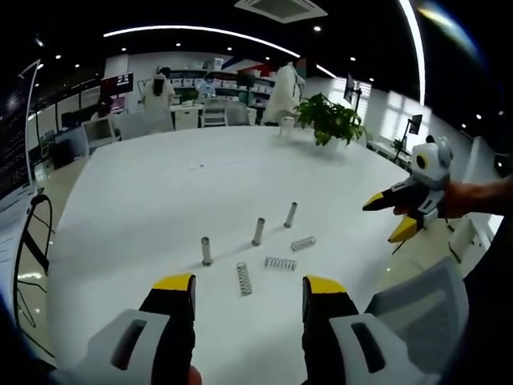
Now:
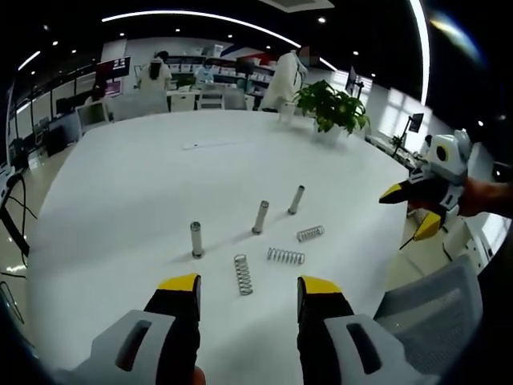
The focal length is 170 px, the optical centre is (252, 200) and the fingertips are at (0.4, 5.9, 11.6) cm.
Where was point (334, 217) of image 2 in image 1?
[327, 227]
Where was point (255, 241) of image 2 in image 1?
[254, 251]
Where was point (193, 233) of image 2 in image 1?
[204, 245]
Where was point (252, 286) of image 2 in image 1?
[251, 288]
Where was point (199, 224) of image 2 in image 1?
[208, 239]
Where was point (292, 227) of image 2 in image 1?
[287, 238]
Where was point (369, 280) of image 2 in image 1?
[357, 284]
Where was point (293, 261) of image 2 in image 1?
[287, 268]
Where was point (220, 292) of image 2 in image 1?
[225, 293]
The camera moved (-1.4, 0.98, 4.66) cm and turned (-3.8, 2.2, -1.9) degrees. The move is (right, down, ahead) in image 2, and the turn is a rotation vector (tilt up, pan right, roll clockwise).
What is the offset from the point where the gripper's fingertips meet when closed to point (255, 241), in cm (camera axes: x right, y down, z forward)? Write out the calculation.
Match in image 1: (254, 251)
Lens distortion: small
Without the rotation = (254, 251) rotated by (3.8, -2.2, 1.9) degrees = (246, 239)
Disparity in x = 246 - 255 = -9 px, too small to triangulate
Estimated depth ≈ 24.4 cm
Right of the camera ≈ 0.5 cm
Down from the camera ≈ 6.1 cm
Offset = (right, down, depth) - fingertips = (0.5, 6.1, 24.4) - (0.4, 5.9, 11.6) = (0.1, 0.2, 12.8) cm
Between the fingers? no
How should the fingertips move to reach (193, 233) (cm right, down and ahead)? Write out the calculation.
Match in image 1: (204, 245)
Lens distortion: small
Without the rotation = (204, 245) rotated by (3.8, -2.2, 1.9) degrees = (196, 232)
Disparity in x = 196 - 193 = 3 px, too small to triangulate
Estimated depth ≈ 17.3 cm
Right of the camera ≈ -6.3 cm
Down from the camera ≈ 3.5 cm
Offset = (right, down, depth) - fingertips = (-6.3, 3.5, 17.3) - (0.4, 5.9, 11.6) = (-6.7, -2.4, 5.7) cm
Between the fingers? no
